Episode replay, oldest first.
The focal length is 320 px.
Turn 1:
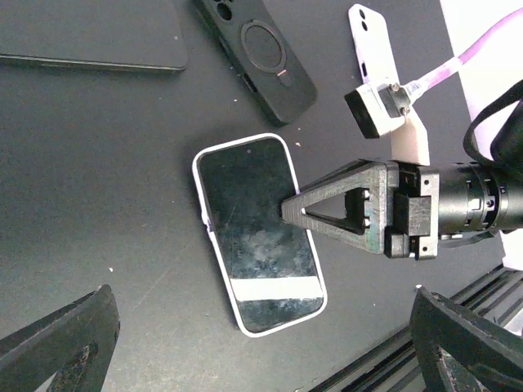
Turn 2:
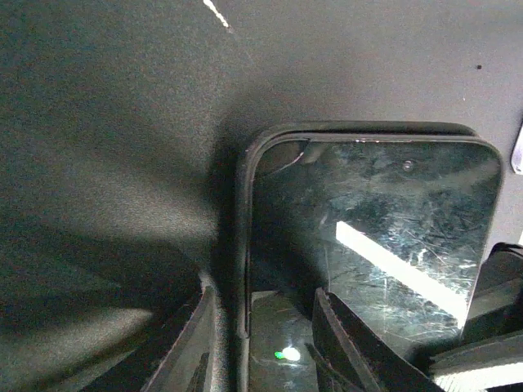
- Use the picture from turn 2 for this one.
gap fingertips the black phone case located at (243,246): 20 mm.
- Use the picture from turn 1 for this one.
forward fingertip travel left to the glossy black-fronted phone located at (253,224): 149 mm.
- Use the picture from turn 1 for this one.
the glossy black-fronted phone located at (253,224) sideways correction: Left 10 mm.
